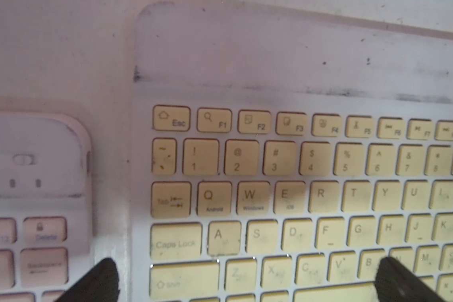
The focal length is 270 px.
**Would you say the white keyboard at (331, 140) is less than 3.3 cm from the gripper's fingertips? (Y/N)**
N

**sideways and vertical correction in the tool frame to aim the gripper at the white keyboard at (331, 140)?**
right: 3.9 cm / up: 2.6 cm

